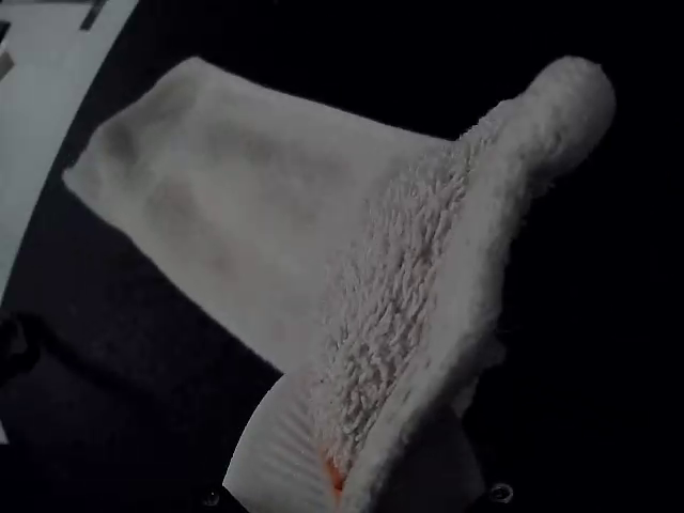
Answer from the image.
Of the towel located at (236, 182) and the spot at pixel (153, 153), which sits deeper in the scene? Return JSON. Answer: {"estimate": "spot at pixel (153, 153)"}
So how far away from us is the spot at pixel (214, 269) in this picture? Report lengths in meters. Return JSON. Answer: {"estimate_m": 0.303}
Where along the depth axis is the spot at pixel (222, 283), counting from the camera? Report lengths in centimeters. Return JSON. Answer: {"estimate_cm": 29.8}
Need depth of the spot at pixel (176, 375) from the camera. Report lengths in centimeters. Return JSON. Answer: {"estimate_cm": 31.9}
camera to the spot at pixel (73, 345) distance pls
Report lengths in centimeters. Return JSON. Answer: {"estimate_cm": 39.9}
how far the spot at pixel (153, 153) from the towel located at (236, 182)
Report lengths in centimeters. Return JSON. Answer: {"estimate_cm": 8.5}
